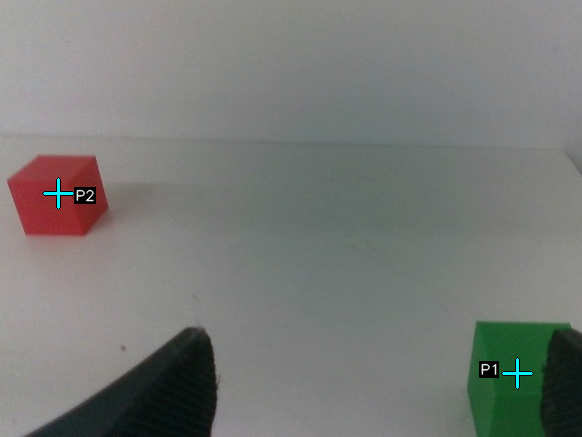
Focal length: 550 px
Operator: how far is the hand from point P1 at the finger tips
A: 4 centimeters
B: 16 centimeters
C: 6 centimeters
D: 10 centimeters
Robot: B: 16 centimeters
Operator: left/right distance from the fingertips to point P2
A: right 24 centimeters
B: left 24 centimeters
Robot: B: left 24 centimeters
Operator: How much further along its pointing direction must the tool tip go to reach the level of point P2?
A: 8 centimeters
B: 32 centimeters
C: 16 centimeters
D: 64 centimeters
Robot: B: 32 centimeters
